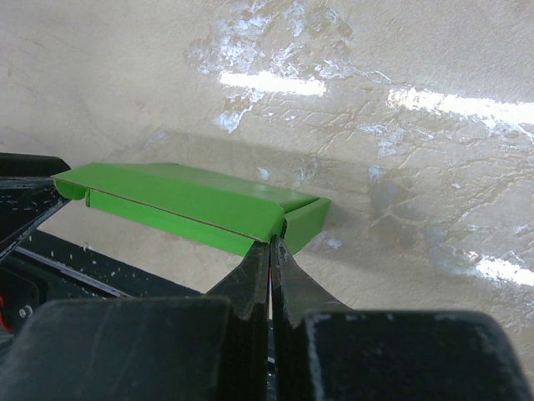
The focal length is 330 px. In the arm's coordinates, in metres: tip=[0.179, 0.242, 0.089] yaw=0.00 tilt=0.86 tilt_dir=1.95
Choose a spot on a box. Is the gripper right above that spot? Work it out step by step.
Box: at (183, 205)
Where the gripper would land: (299, 231)
Offset right in the image ≈ -0.039 m
Offset up in the image ≈ 0.018 m
Image right, in the arm's axes = (cos(yaw), sin(yaw)) = (cos(0.00), sin(0.00)) = (1.000, 0.000)
Image up, in the arm's axes = (-sin(yaw), cos(yaw)) = (0.000, 1.000)
Move = offset right × image right + offset up × image up = -0.039 × (1.000, 0.000) + 0.018 × (0.000, 1.000) = (-0.039, 0.018) m
Goal = tip + move = (0.179, 0.242) + (-0.039, 0.018) = (0.140, 0.260) m
Distance to move = √((-0.039)² + 0.018²) = 0.043 m
Lined up (within 0.02 m)? 0.043 ≥ 0.02, so no
